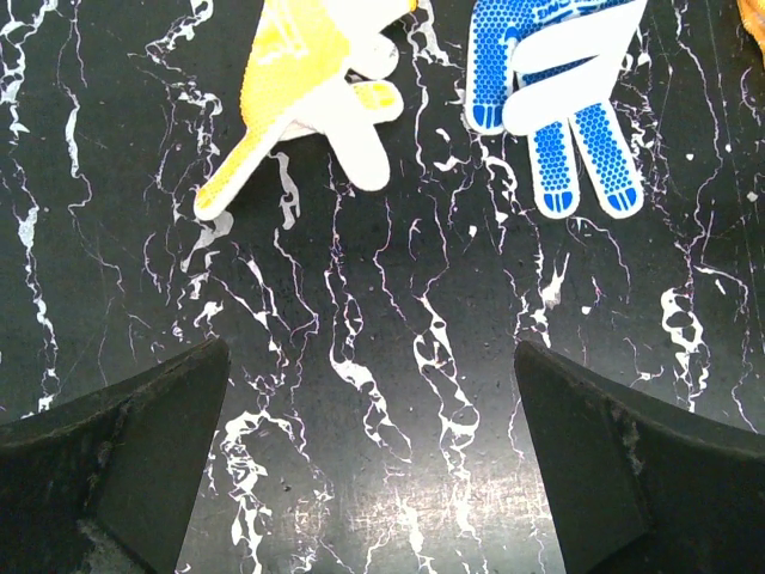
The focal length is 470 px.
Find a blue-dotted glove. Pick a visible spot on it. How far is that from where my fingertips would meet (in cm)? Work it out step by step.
Where the fingertips would meet: at (371, 350), depth ≈ 14.9 cm
Blue-dotted glove: at (571, 42), depth ≈ 29.3 cm
Forward = object depth - fingertip depth = 29.3 - 14.9 = 14.4 cm
Right of the fingertips ≈ 12.6 cm
Down from the fingertips ≈ -17.6 cm
Straight-line distance = sqrt(forward^2 + right^2 + down^2) = sqrt(14.4^2 + 12.6^2 + (-17.6)^2) = 26.0 cm
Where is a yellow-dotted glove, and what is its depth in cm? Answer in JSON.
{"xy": [308, 42], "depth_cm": 28.6}
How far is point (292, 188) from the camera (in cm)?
31.4
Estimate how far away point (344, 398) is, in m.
0.306
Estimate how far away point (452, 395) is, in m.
0.305
